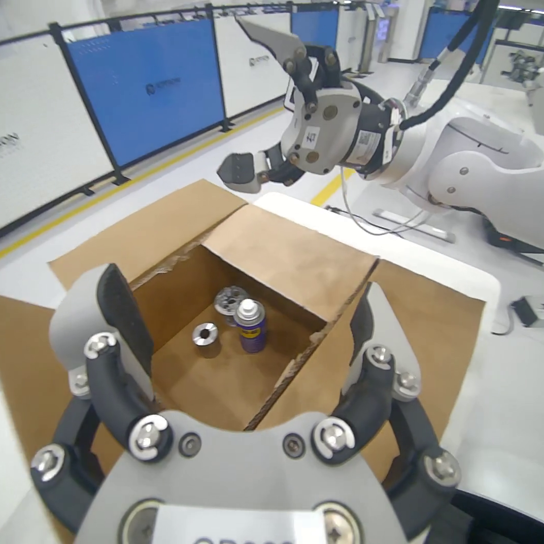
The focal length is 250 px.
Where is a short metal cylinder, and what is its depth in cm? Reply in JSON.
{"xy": [206, 339], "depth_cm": 38.0}
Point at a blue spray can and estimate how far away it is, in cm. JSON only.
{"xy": [251, 326], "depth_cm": 34.1}
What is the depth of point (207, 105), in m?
2.725
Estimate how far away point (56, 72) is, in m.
1.621
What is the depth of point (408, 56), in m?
5.518
